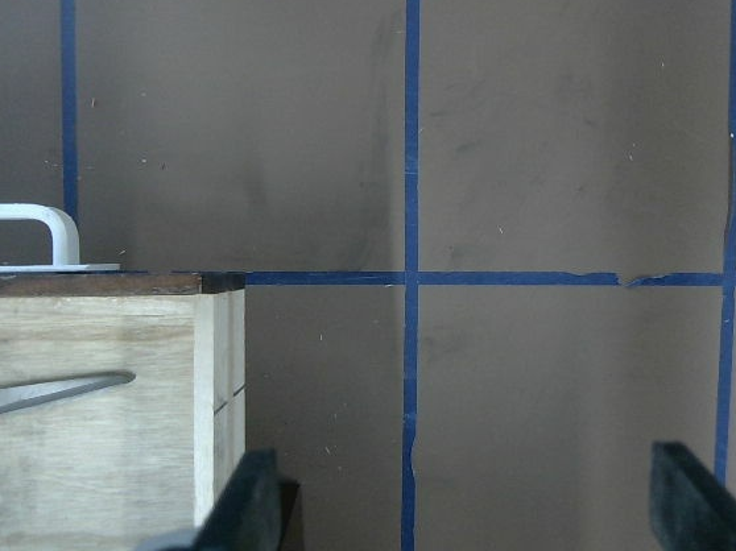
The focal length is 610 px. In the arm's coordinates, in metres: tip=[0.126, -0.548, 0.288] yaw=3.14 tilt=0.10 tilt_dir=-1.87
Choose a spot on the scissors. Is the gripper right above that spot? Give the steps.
Scissors: pixel (8, 398)
Going straight down, the gripper lands at: (423, 310)
Error right in the image ≈ -0.226 m
Error up in the image ≈ -0.025 m
Image right, in the arm's axes = (cos(yaw), sin(yaw)) = (cos(3.14), sin(3.14)) = (-1.000, 0.002)
Image up, in the arm's axes = (-sin(yaw), cos(yaw)) = (-0.002, -1.000)
Move = error right × image right + error up × image up = -0.226 × (-1.000, 0.002) + (-0.025) × (-0.002, -1.000) = (0.226, 0.025) m
Goal = tip + move = (0.126, -0.548) + (0.226, 0.025) = (0.352, -0.523) m
Distance to move = √(0.226² + 0.025²) = 0.227 m
Lined up (within 0.02 m)? 0.227 ≥ 0.02, so no
